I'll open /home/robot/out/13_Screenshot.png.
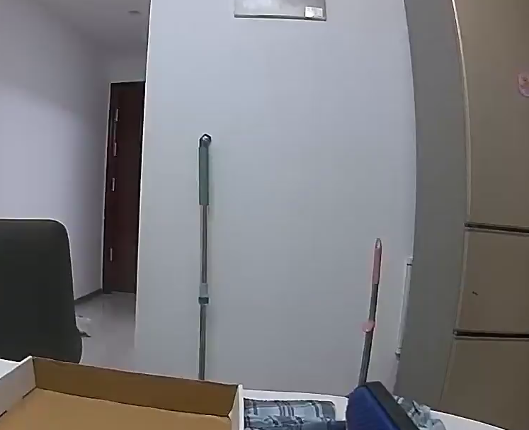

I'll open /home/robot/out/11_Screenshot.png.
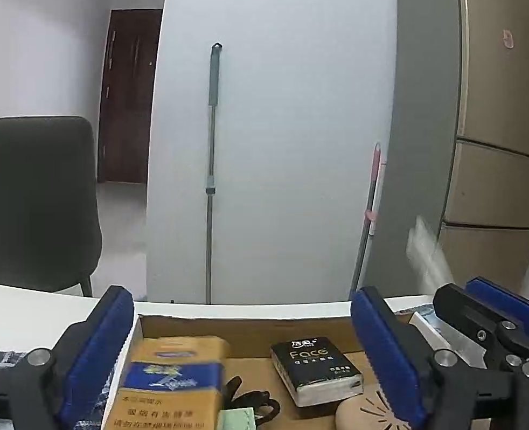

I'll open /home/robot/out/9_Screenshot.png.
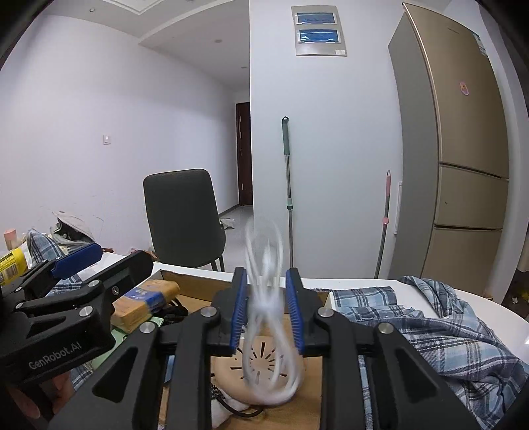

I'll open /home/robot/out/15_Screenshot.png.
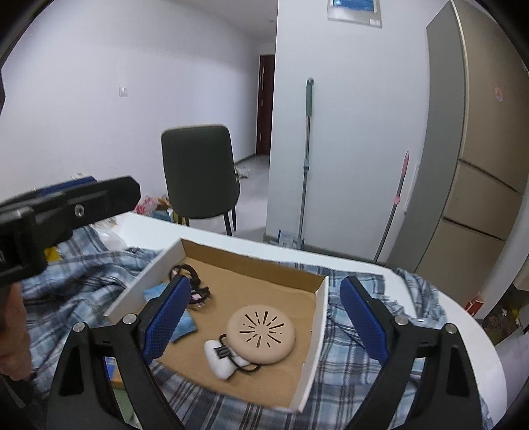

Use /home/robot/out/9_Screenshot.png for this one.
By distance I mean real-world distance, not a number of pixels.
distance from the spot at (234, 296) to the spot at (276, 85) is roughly 1.34 m
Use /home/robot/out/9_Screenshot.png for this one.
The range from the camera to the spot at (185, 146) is 2.47 m.
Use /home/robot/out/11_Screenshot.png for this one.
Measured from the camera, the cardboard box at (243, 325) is 0.24 m away.
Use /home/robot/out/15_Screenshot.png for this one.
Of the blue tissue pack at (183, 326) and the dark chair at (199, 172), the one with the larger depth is the dark chair.
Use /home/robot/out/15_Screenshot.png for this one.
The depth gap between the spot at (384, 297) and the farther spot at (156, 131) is 1.46 m.
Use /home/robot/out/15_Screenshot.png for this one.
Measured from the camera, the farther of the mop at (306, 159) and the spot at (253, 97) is the spot at (253, 97).
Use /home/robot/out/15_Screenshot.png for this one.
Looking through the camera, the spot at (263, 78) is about 3.29 m away.
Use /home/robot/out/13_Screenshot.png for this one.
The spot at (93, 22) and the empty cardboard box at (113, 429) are 3.66 m apart.
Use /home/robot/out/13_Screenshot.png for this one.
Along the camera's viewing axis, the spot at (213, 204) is 1.48 m out.
